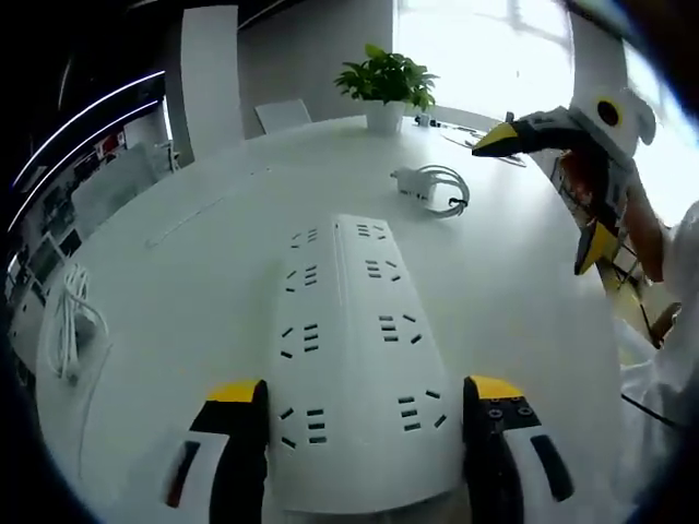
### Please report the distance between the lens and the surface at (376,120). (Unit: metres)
0.721 metres.

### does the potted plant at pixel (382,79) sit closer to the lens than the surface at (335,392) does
No.

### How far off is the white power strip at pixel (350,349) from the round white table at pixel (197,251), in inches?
9.1 inches.

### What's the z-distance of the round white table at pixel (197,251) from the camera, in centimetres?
22.4 centimetres.

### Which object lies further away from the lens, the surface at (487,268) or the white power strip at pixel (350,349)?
The surface at (487,268).

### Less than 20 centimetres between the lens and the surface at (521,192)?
No.

